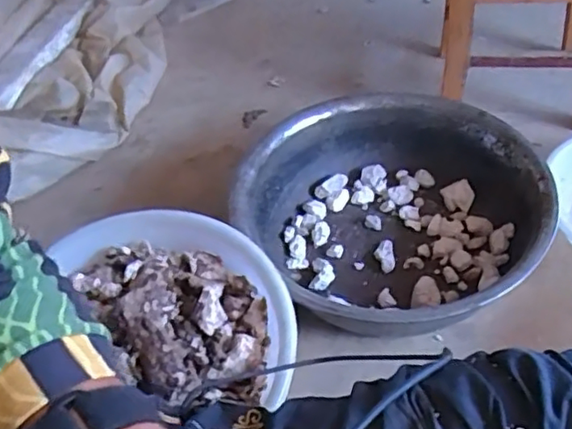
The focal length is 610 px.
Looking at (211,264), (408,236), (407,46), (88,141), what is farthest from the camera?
(407,46)

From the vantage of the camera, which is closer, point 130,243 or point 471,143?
point 130,243

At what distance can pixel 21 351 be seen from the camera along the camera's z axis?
278mm

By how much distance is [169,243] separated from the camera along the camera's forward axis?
74.3 cm

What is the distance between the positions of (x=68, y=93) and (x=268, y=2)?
55.5cm

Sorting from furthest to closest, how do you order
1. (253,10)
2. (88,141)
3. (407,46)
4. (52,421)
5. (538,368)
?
(253,10) > (407,46) > (88,141) > (538,368) > (52,421)

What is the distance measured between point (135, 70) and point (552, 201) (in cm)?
88.0

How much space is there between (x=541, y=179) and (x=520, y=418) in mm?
576

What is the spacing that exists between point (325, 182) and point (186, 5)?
0.762m

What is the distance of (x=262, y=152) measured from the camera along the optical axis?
93.1 cm

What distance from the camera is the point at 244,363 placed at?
0.657m

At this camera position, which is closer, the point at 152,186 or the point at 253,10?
the point at 152,186

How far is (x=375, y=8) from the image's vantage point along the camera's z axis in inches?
60.81

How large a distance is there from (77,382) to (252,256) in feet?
1.409

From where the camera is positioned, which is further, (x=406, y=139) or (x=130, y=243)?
(x=406, y=139)

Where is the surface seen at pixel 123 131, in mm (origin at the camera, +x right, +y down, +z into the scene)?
(-289, -153, 1200)

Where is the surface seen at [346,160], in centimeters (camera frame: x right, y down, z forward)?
(10.6, -9.3, 103.9)

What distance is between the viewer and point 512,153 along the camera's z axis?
0.890 meters

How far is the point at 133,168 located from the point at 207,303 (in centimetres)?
55.0

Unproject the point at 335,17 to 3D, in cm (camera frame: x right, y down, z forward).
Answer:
(12.0, -46.5, 144.1)

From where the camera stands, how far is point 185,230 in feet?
2.402

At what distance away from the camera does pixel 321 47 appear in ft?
4.515

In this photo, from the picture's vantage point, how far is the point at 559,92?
1.144m
